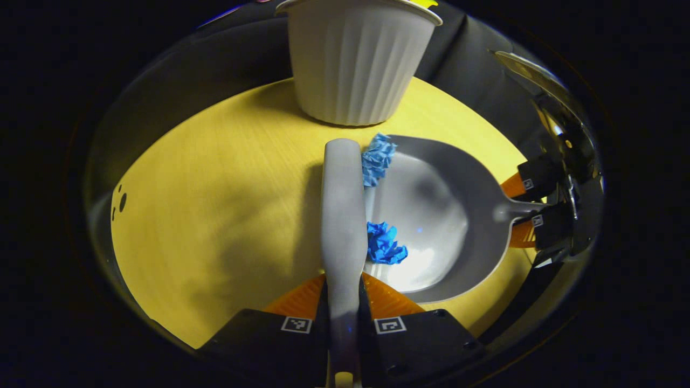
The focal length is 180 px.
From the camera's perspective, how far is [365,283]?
0.121 metres

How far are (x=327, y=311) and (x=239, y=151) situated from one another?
25.3 centimetres

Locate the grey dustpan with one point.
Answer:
(442, 215)

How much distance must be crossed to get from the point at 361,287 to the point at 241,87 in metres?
0.441

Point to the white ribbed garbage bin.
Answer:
[356,59]

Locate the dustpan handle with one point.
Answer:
(523, 207)

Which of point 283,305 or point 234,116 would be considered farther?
point 234,116

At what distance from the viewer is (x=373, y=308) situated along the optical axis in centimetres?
8.9

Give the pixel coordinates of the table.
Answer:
[215, 205]

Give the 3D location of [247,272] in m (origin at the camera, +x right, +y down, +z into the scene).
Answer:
(-0.111, 0.096, 0.156)

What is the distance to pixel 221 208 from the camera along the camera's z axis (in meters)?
0.180

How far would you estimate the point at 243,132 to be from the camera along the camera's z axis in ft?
0.751

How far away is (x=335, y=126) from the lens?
9.55 inches

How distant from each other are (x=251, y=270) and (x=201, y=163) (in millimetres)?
207

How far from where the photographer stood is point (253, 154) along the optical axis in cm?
21.3

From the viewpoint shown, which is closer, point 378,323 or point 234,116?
point 378,323

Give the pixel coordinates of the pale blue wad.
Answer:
[378,158]

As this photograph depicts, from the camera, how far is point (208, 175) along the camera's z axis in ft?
0.642

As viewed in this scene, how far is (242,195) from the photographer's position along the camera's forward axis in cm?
18.9

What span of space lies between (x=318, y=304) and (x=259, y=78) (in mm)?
442

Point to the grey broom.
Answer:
(343, 215)

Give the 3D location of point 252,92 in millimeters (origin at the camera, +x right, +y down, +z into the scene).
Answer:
(-209, -272, 278)
